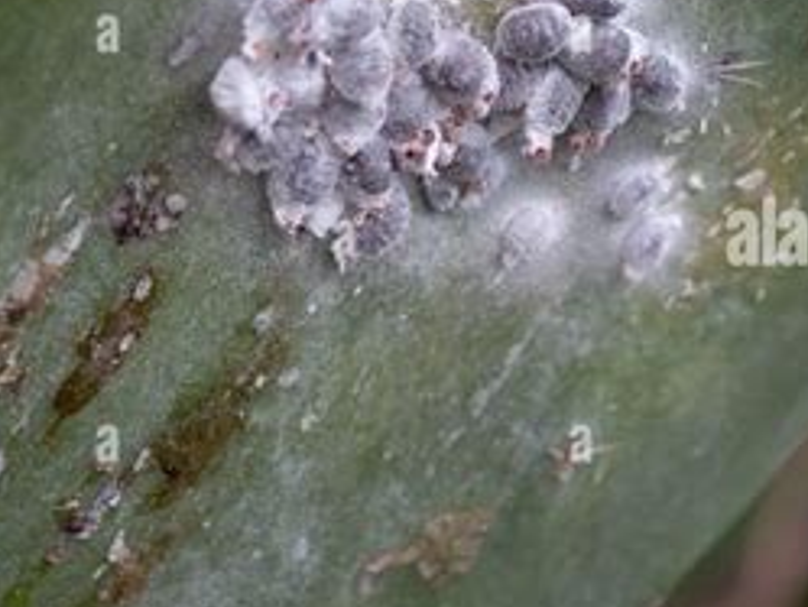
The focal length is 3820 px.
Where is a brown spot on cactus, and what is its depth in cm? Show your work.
Location: (105, 345)
Edge pixels: (50, 426), (157, 274)
Apparent span = sqrt((157 - 50)**2 + (426 - 274)**2) = 186 px
True span ~ 1.2 cm
Depth = focal length * true span / apparent span = 3820 * 1.2 / 186 = 24.6 cm
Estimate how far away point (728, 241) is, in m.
0.27
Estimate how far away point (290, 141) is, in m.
0.24
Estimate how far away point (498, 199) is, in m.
0.26
